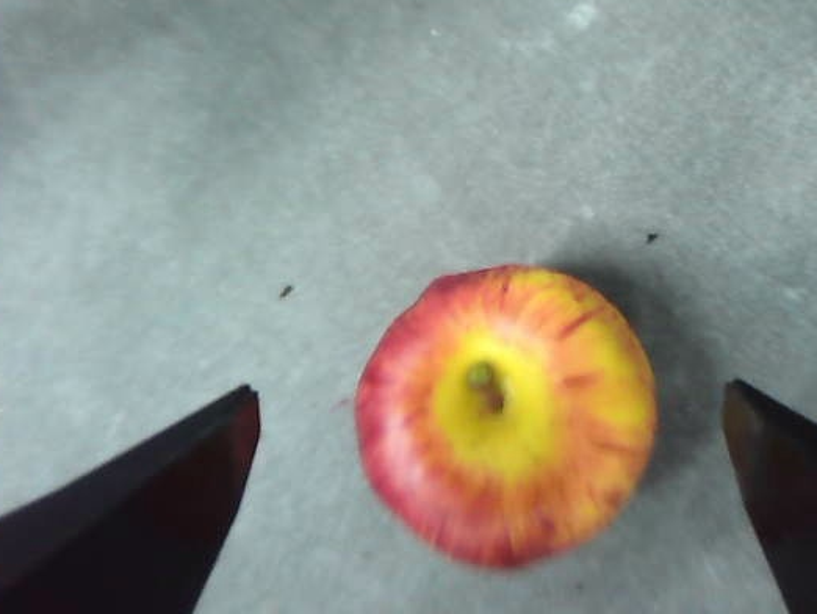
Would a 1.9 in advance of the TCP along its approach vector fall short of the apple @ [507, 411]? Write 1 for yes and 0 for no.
0
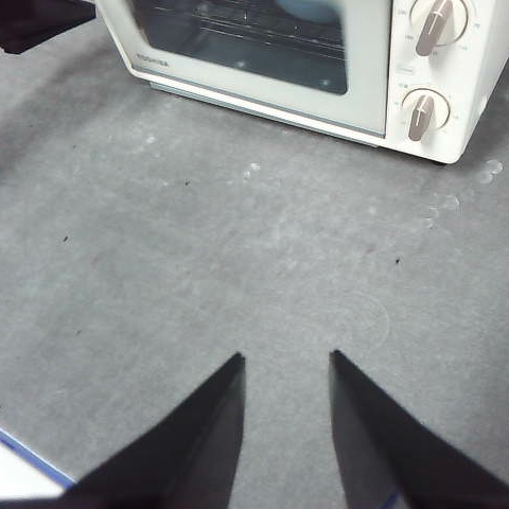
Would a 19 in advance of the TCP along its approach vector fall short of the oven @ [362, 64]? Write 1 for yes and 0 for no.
0
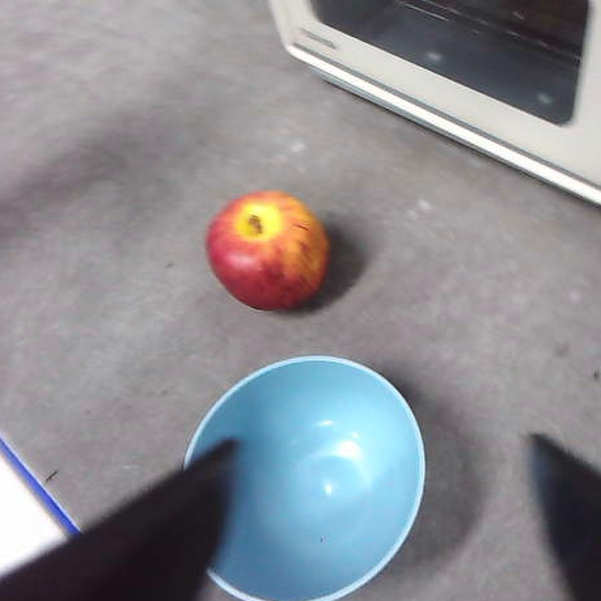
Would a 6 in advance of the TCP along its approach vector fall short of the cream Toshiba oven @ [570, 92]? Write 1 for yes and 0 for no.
1
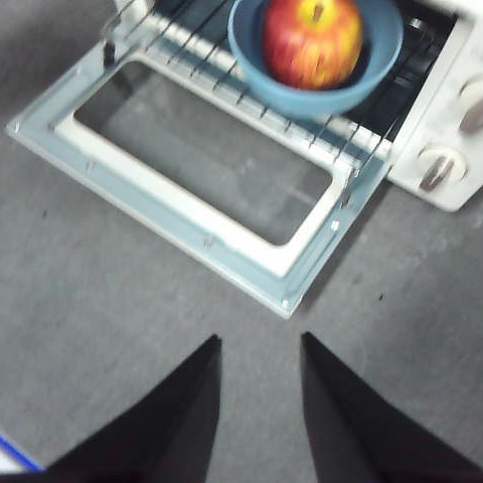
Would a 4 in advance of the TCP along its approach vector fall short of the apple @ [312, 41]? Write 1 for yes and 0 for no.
1
